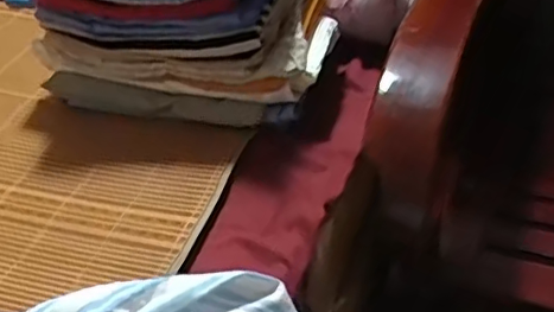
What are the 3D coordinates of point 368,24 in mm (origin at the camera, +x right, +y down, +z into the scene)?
(114, -161, 833)

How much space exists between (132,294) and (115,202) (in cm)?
15.4

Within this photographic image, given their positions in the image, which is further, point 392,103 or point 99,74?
point 99,74

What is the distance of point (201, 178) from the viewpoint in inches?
26.94

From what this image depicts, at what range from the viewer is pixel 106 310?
0.538 meters

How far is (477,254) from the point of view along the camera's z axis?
0.746m

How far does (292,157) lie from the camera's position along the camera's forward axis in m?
0.703

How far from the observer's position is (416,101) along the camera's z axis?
0.627 meters

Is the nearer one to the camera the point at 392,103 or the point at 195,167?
the point at 392,103

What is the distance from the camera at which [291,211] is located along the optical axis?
2.142ft

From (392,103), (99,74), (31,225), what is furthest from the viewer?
(99,74)

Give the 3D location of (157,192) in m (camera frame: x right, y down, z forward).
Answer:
(-0.119, 0.038, 0.684)

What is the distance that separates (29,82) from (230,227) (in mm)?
376

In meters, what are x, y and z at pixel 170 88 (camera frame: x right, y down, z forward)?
(-0.114, -0.072, 0.754)

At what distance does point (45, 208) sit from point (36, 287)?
9.3cm

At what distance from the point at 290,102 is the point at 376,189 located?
140mm

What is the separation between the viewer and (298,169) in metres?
0.697

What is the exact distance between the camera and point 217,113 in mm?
761

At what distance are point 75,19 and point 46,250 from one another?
24.7 cm

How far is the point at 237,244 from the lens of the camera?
0.636 m

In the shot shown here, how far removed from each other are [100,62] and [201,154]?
0.165 m

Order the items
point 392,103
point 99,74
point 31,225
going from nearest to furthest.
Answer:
point 392,103
point 31,225
point 99,74

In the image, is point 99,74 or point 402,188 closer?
point 402,188
